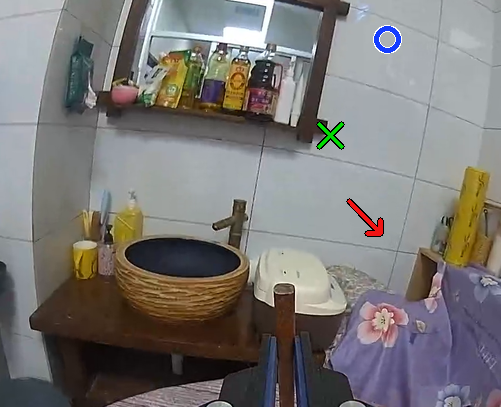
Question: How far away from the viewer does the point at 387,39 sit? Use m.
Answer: 1.138 metres

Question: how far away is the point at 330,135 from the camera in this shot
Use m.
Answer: 1.194 metres

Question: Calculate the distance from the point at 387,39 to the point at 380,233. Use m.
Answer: 0.765 metres

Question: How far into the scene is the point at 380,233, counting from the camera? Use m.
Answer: 1.270 metres

